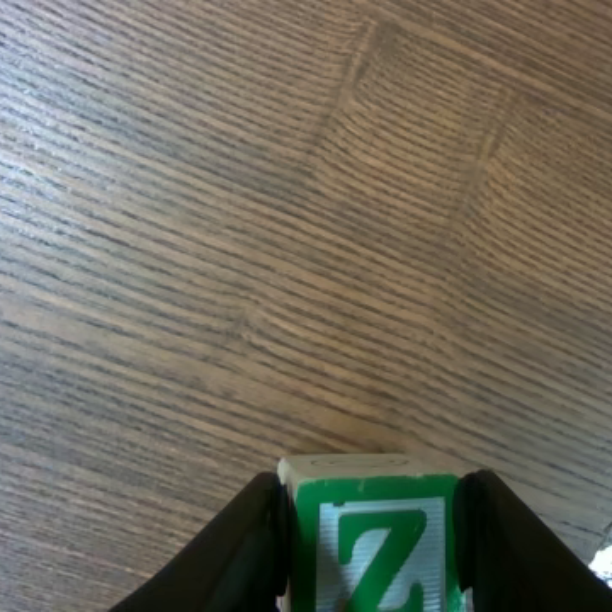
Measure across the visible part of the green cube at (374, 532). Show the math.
Real size ≈ 2.5 cm
Edges: (294, 532), (453, 532)
Apparent size = 453 - 294 = 159 px
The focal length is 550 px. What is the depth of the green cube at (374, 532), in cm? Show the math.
Depth = focal length * real size / apparent size = 550 * 2.5 / 159 = 8.6 cm
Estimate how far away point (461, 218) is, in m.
0.13
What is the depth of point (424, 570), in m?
0.09
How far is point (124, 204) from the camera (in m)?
0.12
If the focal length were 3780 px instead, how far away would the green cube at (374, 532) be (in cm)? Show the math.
Depth = focal length * real size / apparent size = 3780 * 2.5 / 159 = 59.4 cm
